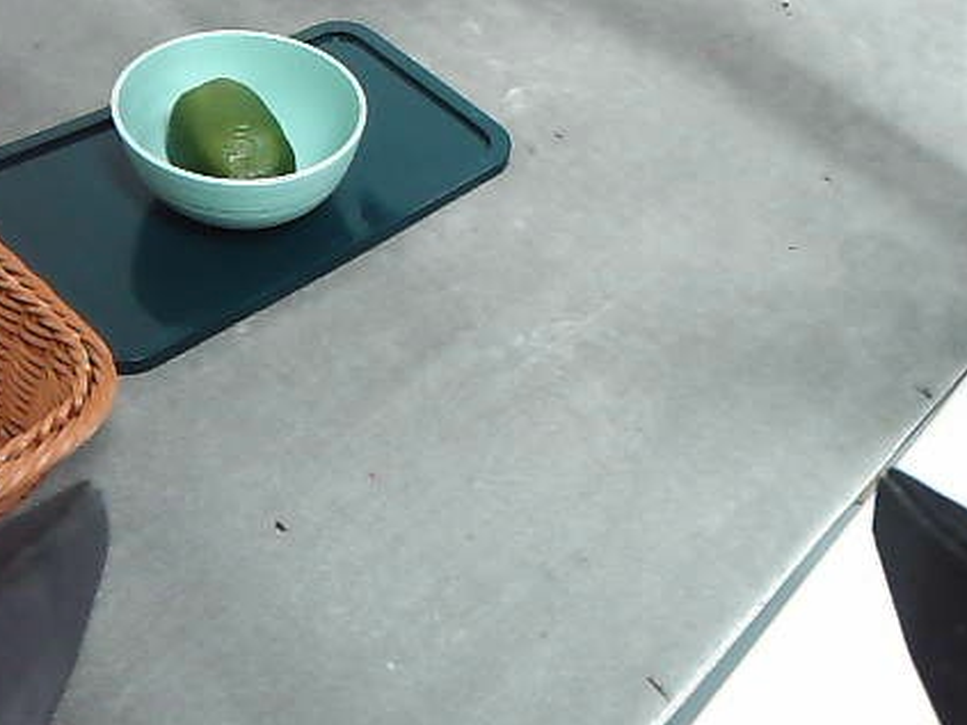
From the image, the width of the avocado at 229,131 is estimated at 6cm.
